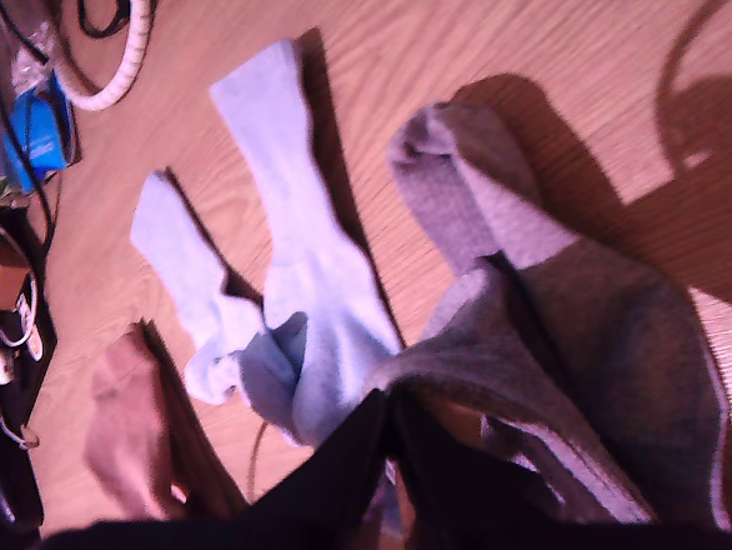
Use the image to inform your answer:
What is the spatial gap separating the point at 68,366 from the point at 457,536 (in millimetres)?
641

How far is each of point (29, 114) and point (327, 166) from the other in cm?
37.0

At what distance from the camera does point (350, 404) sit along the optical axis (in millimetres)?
244

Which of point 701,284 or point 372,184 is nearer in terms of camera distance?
point 701,284

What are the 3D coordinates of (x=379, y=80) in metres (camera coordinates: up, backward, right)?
(0.082, -0.241, 0.006)

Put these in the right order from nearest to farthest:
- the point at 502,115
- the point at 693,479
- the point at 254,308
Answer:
the point at 693,479
the point at 502,115
the point at 254,308

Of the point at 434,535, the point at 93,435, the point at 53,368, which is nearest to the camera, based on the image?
the point at 434,535

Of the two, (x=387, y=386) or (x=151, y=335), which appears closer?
(x=387, y=386)

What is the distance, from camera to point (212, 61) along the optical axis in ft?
1.086

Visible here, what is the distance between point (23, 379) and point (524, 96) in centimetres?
72.2

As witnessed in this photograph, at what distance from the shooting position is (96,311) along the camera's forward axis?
52.8 cm

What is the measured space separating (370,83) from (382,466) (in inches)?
7.06

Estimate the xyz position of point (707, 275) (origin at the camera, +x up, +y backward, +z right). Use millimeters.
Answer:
(0, -160, 98)

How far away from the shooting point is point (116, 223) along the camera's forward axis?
0.465 m

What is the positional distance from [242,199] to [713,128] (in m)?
0.241

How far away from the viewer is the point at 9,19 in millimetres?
513

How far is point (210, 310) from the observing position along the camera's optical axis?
364 mm

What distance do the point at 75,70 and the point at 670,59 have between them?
0.472 meters

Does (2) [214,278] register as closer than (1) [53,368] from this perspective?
Yes

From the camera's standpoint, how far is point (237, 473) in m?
0.378

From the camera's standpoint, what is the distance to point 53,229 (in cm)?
58.0

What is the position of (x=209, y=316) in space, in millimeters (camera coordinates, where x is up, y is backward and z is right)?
(-27, -364, -100)

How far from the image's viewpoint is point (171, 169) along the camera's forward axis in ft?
1.267
